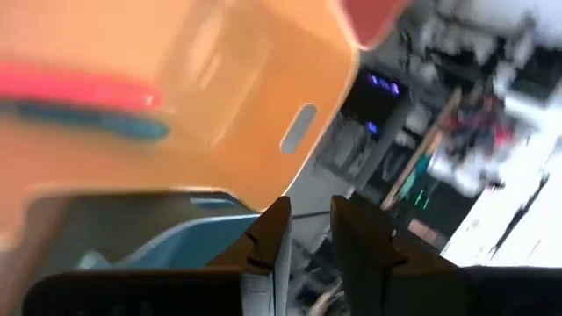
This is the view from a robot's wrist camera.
- State the lateral offset of the red marker at x=79, y=88 with respect to the gripper tips.
A. left 116mm B. right 116mm
- A
- Where along the depth axis is the red marker at x=79, y=88, counting from the camera?
A. 145mm B. 253mm
- A
- In the wrist cam, what up/down offset separates the end effector's pointing axis from the red marker at x=79, y=88?
A. up 39mm B. down 39mm
- A
